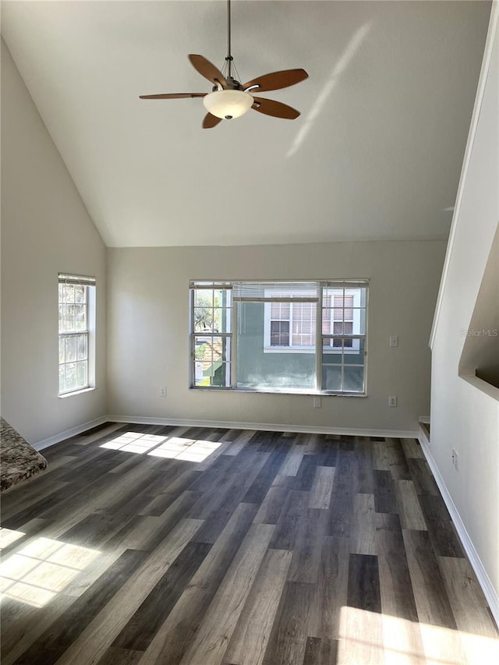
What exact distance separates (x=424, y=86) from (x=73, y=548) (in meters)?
4.17

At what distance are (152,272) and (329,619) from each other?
4800mm

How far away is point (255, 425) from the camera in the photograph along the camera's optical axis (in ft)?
20.6

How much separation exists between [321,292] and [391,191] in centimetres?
144

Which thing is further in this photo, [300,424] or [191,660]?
[300,424]

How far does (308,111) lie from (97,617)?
13.1 feet

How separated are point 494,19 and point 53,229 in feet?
14.0

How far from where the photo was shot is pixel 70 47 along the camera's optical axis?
14.3ft

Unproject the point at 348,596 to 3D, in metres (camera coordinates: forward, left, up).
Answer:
(2.69, -0.51, -1.35)

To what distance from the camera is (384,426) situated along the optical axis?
5996 millimetres

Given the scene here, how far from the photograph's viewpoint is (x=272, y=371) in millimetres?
6332

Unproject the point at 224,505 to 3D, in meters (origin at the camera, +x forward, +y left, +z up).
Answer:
(3.91, 0.19, -1.29)

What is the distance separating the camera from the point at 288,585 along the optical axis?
280 centimetres

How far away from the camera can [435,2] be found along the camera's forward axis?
11.7ft

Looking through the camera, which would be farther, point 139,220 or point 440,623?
point 139,220

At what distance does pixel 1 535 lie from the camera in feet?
11.0

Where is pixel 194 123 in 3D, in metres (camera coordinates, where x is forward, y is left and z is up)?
(4.77, 0.50, 1.90)

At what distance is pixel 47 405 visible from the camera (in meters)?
5.36

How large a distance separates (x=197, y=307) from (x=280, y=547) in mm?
3768

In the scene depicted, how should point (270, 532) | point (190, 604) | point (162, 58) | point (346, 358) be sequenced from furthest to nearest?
point (346, 358) > point (162, 58) > point (270, 532) > point (190, 604)

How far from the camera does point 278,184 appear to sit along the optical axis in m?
5.34

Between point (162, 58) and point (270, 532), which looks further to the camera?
point (162, 58)

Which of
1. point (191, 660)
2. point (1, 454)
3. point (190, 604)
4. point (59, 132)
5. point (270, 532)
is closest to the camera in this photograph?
point (1, 454)
